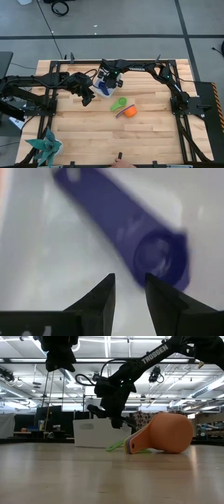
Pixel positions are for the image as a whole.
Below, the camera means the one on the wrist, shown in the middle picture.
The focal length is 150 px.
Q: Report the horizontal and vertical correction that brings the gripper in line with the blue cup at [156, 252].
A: right: 2.8 cm, then up: 0.5 cm
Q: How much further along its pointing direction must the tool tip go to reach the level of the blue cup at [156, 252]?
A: 4.2 cm
